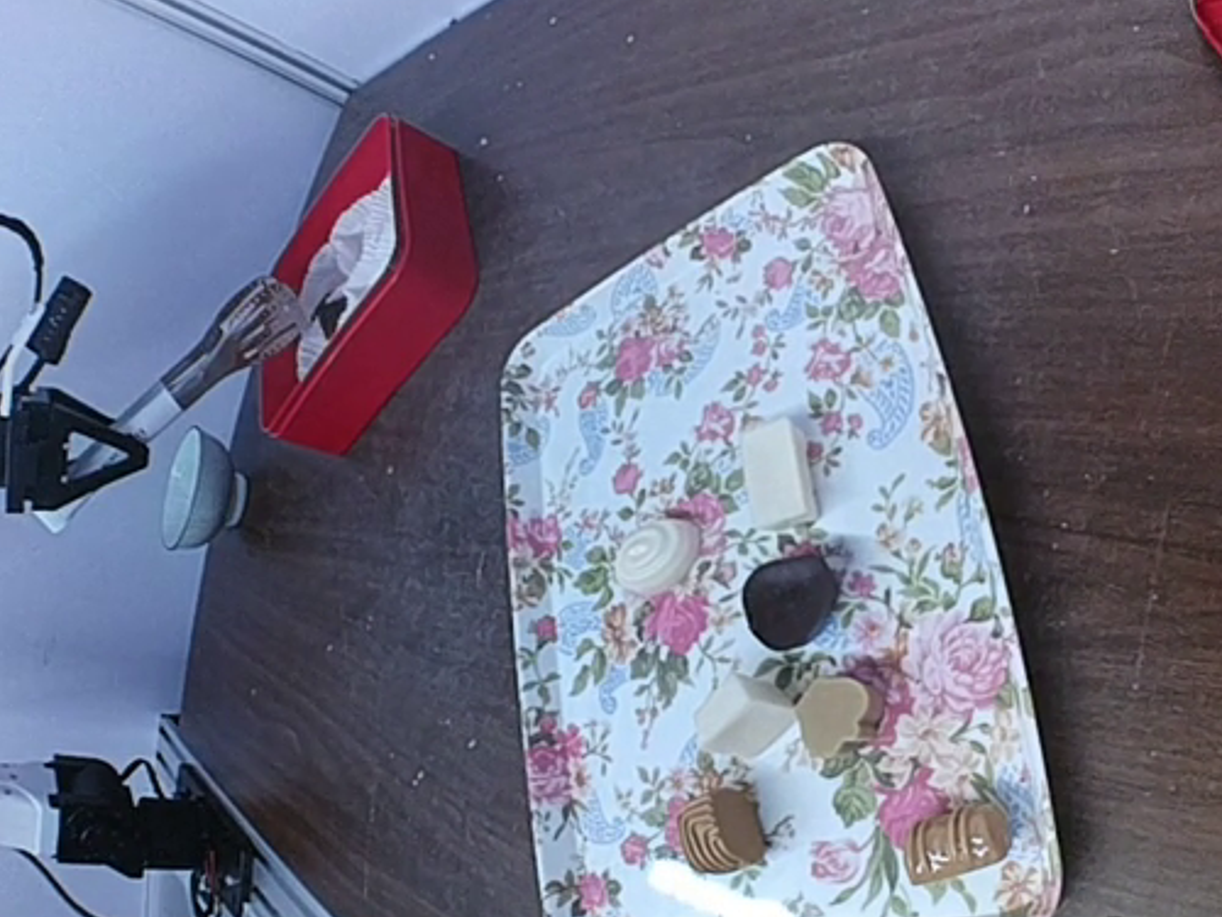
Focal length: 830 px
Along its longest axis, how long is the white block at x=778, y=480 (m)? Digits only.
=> 0.039
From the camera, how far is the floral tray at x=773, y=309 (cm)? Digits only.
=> 32.0
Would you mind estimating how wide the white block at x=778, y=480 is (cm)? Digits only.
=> 2.2
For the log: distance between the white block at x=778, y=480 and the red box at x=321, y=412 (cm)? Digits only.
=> 35.9
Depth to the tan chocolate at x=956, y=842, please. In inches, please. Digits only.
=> 8.5
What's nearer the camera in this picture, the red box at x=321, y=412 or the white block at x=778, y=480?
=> white block
